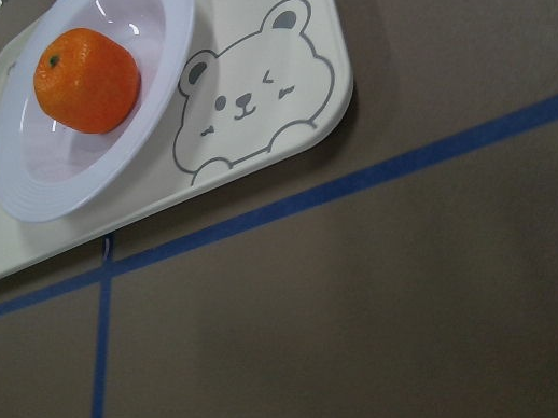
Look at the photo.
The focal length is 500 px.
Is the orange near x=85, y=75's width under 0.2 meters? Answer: Yes.
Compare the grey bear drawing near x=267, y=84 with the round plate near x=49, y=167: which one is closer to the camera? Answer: The grey bear drawing.
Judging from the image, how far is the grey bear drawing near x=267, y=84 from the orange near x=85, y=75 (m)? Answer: Approximately 0.114 meters.
